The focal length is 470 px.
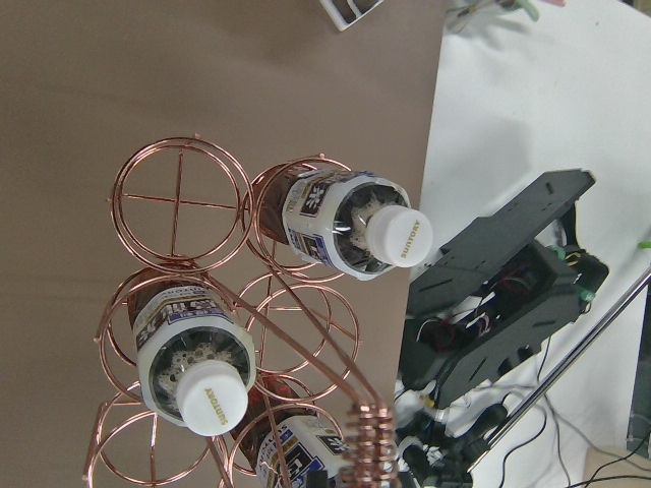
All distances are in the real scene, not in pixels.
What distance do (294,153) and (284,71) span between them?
97 mm

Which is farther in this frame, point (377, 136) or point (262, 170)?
point (377, 136)

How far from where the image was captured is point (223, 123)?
543 mm

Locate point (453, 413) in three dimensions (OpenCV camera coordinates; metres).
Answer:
(0.223, 0.292, 0.830)

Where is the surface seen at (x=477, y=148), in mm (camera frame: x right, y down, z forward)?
(265, -171, 829)

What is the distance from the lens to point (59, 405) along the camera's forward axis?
48.5cm

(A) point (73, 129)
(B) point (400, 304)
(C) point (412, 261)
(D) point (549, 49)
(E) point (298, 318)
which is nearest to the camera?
(C) point (412, 261)

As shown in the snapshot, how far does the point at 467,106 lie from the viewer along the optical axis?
2.675 feet

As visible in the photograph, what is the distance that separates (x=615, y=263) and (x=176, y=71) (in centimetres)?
94.3

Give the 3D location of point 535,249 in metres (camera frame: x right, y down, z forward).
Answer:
(0.320, 0.004, 0.723)

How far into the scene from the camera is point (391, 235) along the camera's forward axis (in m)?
0.249

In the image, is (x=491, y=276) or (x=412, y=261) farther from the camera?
(x=491, y=276)

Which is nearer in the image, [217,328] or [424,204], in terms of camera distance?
[217,328]

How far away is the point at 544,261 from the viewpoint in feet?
2.323

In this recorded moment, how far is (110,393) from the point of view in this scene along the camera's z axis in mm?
506

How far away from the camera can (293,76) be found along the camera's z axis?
57.5 cm

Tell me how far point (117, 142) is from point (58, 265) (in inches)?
5.51

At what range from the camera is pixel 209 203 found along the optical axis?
536 millimetres

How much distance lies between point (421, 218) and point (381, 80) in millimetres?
426

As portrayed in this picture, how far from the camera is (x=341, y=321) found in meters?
0.622

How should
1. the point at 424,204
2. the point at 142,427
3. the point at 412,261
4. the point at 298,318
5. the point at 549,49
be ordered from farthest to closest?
the point at 549,49 > the point at 424,204 > the point at 298,318 > the point at 142,427 > the point at 412,261

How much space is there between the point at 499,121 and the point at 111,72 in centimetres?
64.4

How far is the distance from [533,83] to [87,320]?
833 mm
